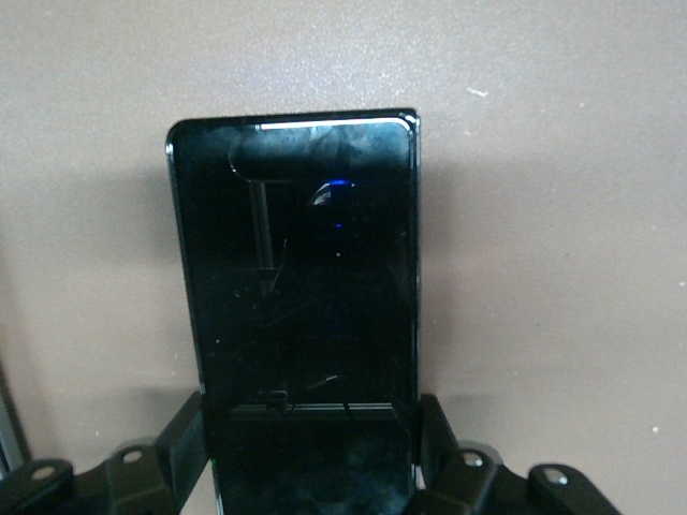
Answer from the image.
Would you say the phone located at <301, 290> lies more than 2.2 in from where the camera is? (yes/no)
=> Yes.
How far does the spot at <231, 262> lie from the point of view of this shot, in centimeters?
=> Looks like 11.5 cm.
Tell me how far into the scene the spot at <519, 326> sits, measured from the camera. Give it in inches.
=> 5.3 in from the camera.
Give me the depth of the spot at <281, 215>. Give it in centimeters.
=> 11.1 cm from the camera.
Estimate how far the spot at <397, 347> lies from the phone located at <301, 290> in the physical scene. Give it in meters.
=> roughly 0.032 m
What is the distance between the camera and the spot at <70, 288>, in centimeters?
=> I'd estimate 13.6 cm.
